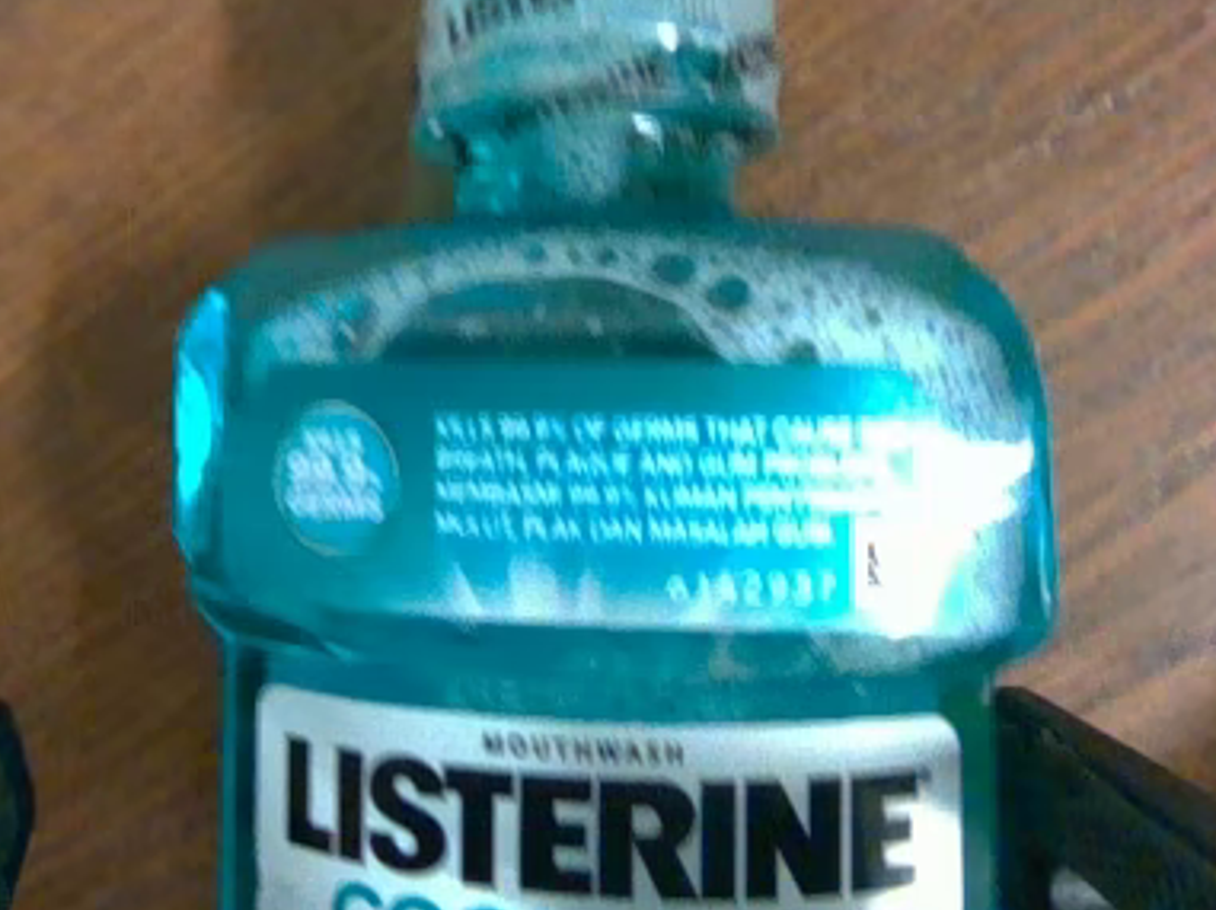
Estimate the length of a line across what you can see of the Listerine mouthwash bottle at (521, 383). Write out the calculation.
Physical size ≈ 7.0 cm
Endpoints: (180, 383), (1038, 383)
Apparent size = 1038 - 180 = 858 px
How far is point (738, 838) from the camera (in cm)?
7.8
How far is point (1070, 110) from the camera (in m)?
0.109
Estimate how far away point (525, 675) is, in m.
0.078
